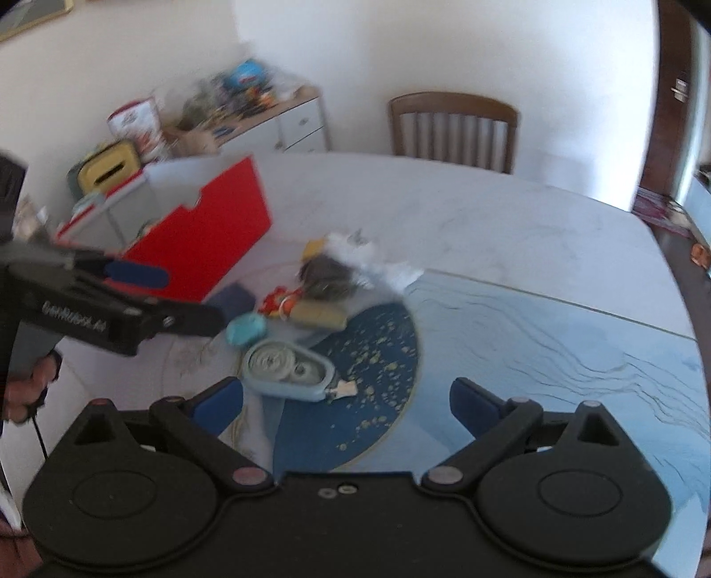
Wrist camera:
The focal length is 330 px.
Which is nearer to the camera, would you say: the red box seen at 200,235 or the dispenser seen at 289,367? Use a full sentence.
The nearer to the camera, of the red box seen at 200,235 and the dispenser seen at 289,367, is the dispenser.
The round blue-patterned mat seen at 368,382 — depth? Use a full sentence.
In camera coordinates, the round blue-patterned mat seen at 368,382 has a depth of 26.1cm.
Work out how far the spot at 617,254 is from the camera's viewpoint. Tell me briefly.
The spot at 617,254 lies at roughly 32.7cm from the camera.
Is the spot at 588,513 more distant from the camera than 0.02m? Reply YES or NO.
YES
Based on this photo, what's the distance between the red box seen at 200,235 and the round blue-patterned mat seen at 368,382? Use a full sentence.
distance from the red box seen at 200,235 to the round blue-patterned mat seen at 368,382 is roughly 24.0cm
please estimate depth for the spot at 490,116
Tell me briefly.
From the lens, the spot at 490,116 is about 90.0cm away.
